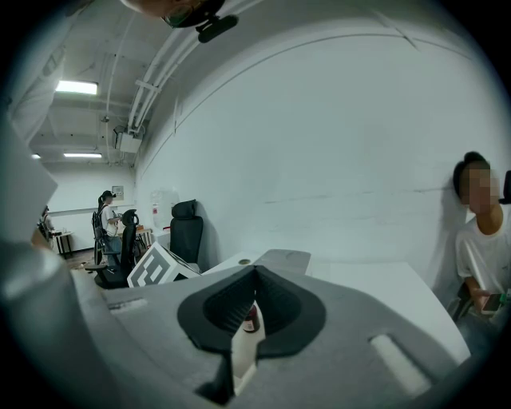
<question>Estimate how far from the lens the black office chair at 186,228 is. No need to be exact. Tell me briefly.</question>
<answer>I'd say 94 cm.</answer>
